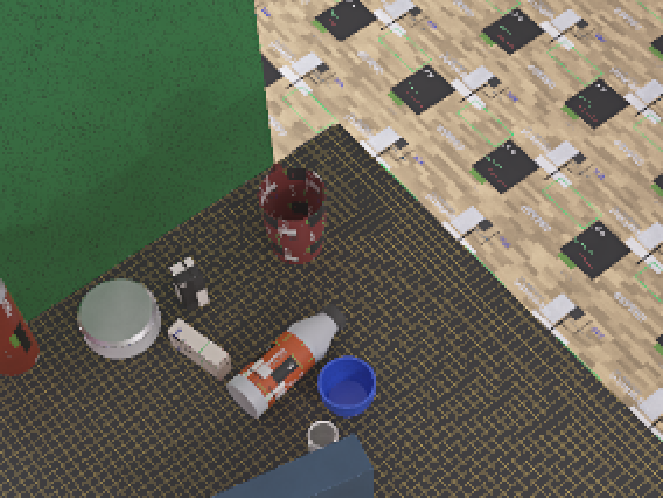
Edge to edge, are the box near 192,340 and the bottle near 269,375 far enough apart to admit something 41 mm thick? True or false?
false
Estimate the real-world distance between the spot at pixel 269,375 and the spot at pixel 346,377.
87 mm
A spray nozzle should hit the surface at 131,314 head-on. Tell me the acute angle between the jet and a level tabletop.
90 deg
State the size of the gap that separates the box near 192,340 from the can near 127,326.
19 mm
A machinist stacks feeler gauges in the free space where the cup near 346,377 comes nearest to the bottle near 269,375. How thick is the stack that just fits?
18 mm
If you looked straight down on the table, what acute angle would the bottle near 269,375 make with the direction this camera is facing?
47 deg
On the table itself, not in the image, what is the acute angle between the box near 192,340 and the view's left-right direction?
39 deg
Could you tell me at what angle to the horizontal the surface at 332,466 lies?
0 deg
